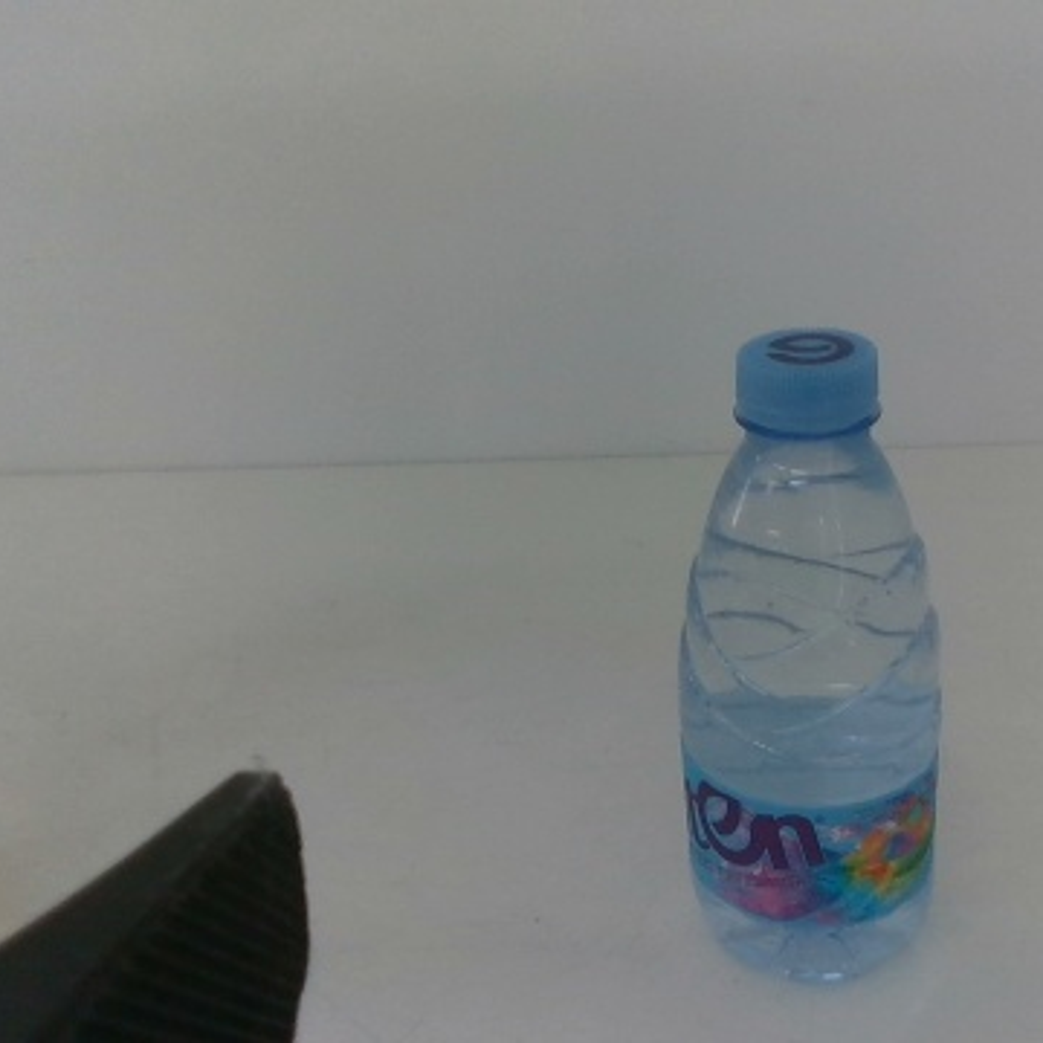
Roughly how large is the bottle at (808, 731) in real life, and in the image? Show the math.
Real size ≈ 16.2 cm
Edge pixels: (808, 331), (808, 977)
Size in the image = 977 - 331 = 646 px
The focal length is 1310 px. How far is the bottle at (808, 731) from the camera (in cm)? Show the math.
Depth = focal length · real size / size in the image = 1310 · 16.2 / 646 = 32.9 cm
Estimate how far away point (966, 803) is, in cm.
39.5
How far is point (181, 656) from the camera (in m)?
0.501
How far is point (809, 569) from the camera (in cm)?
29.5
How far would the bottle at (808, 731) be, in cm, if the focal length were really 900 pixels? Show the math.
Depth = focal length · real size / size in the image = 900 · 16.2 / 646 = 22.6 cm
